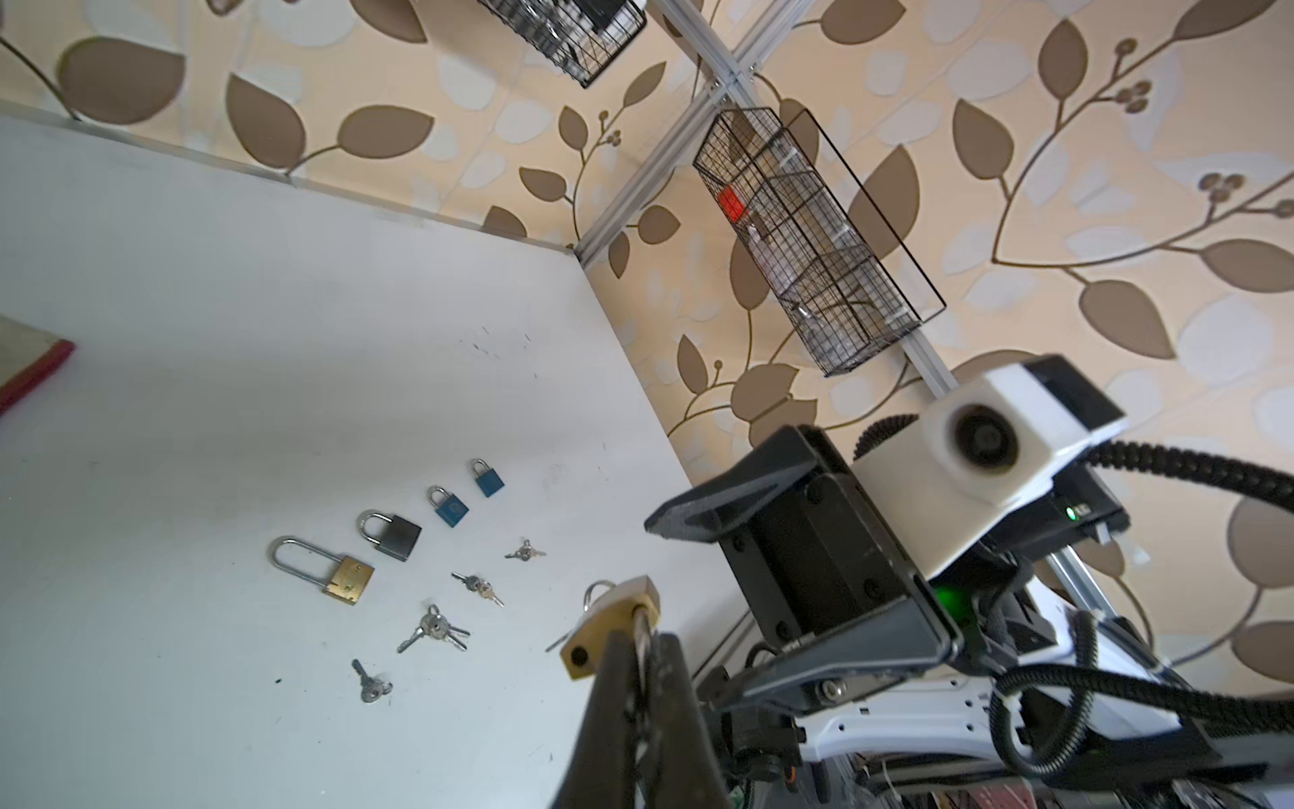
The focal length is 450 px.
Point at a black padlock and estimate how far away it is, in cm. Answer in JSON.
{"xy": [397, 537], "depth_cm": 41.4}
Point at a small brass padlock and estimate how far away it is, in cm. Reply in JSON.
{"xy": [352, 574], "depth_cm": 37.6}
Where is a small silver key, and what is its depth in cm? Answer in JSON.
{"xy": [474, 582], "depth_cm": 45.1}
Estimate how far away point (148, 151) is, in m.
0.442
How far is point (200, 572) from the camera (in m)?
0.322
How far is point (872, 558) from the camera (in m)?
0.171
